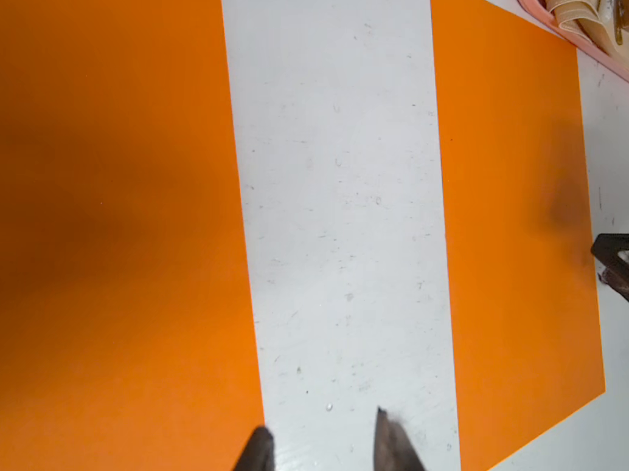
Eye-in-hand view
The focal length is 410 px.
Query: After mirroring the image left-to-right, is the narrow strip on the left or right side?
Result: right
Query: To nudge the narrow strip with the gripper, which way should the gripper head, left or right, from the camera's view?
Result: left
